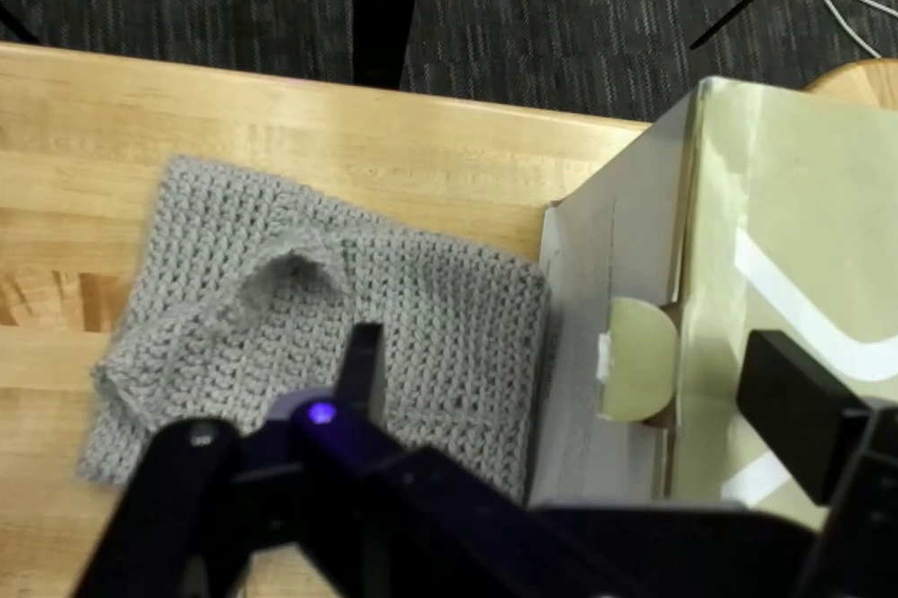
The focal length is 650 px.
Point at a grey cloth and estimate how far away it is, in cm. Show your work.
Location: (432, 322)
Edge pixels: (122, 317), (534, 370)
Span in pixels = √((534 − 122)² + (370 − 317)²) = 415 px
Real span ≈ 18.0 cm
Distance = focal length × real span / span in pixels = 650 × 18.0 / 415 = 28.2 cm
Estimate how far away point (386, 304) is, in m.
0.282
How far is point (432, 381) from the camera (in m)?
0.279
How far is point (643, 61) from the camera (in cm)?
136.4
